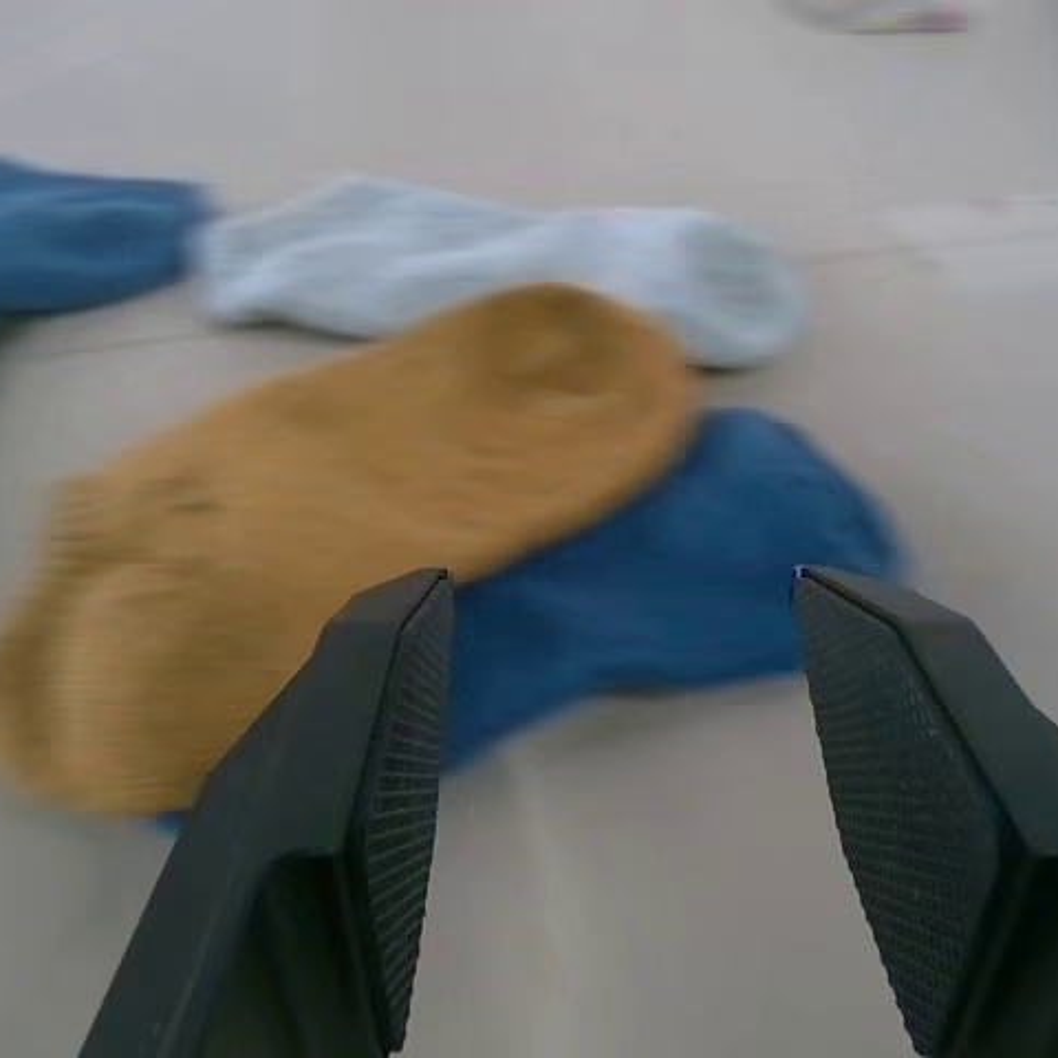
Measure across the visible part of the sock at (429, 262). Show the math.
Real size ≈ 17.2 cm
Edge pixels: (201, 243), (798, 295)
Size in pixels = √((798 − 201)² + (295 − 243)²) = 599 px
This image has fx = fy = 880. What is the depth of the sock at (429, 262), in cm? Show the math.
Depth = focal length × real size / size in pixels = 880 × 17.2 / 599 = 25.3 cm
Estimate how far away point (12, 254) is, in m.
0.228
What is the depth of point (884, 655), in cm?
7.9
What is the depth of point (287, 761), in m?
0.066
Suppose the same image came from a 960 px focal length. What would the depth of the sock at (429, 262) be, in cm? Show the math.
Depth = focal length × real size / size in pixels = 960 × 17.2 / 599 = 27.6 cm
